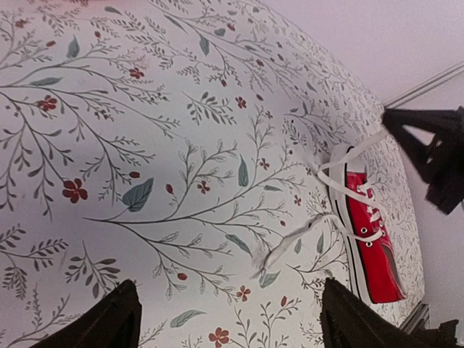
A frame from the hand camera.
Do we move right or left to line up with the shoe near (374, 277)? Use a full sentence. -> Measured against the claw, the shoe near (374, 277) lies right.
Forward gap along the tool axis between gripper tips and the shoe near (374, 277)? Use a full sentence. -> Projected onto the approach axis, the distance from the fingertips to the shoe near (374, 277) comes to 5.0 inches.
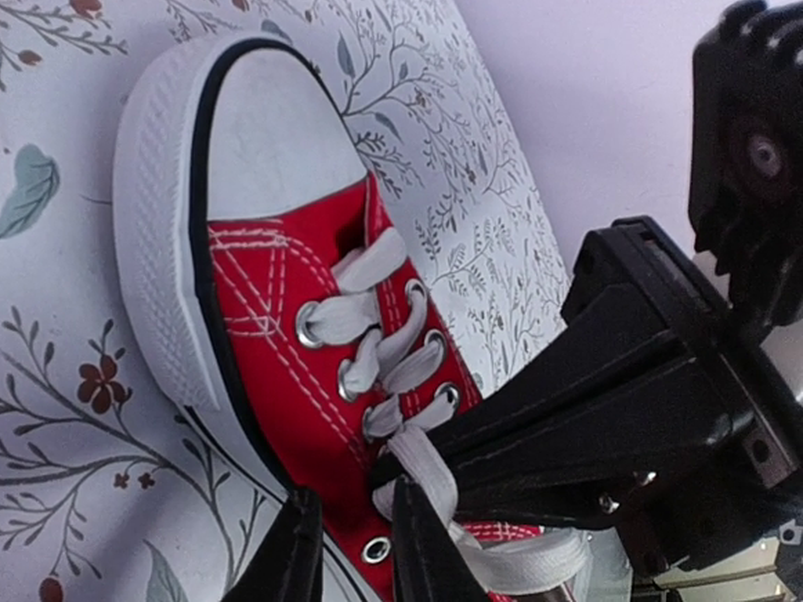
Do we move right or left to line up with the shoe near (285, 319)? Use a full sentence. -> Measured against the claw, the shoe near (285, 319) lies left.
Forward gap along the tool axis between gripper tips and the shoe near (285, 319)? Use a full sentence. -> Projected onto the approach axis, the distance from the fingertips to the shoe near (285, 319) comes to 0.6 inches.
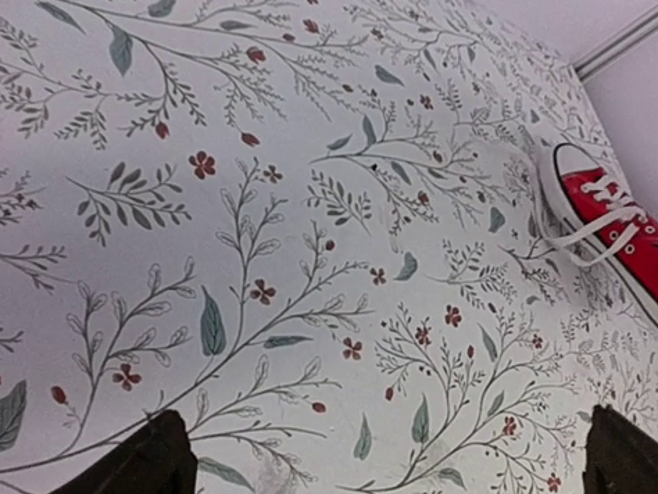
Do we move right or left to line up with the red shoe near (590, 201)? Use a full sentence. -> Measured against the claw, the red shoe lies right.
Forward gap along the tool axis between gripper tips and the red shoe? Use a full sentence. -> Projected onto the approach axis, the distance from the fingertips to the red shoe comes to 13.0 inches.
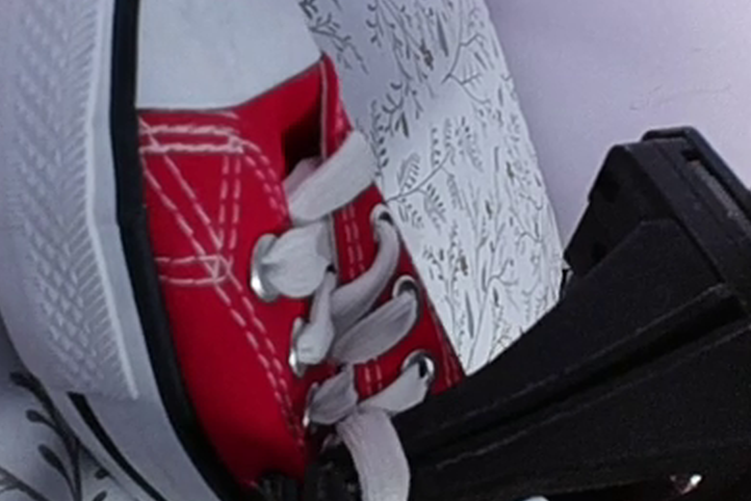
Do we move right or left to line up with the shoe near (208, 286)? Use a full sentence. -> Measured against the claw, the shoe lies left.
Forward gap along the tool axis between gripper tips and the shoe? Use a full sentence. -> Projected onto the approach axis, the distance from the fingertips to the shoe comes to 0.3 inches.
